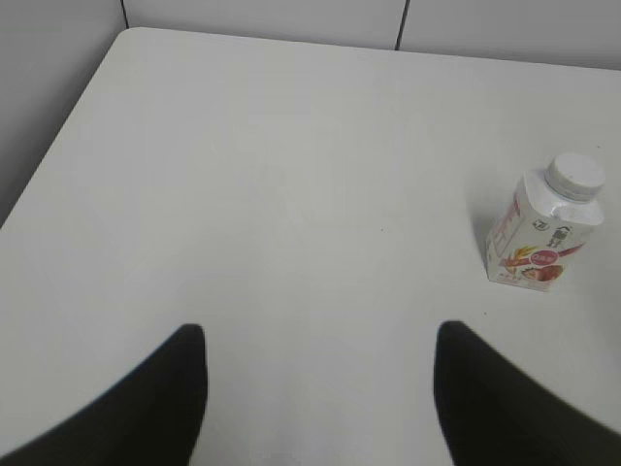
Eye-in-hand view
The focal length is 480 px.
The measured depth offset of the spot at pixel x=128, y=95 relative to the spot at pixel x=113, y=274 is 177 mm.
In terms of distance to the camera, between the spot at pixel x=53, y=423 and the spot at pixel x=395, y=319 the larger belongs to the spot at pixel x=395, y=319.
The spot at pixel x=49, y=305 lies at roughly 393 mm from the camera.
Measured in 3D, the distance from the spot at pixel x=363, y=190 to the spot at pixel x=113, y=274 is 255 mm.
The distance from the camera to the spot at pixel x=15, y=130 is 525 mm.
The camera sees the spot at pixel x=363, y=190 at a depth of 504 mm.
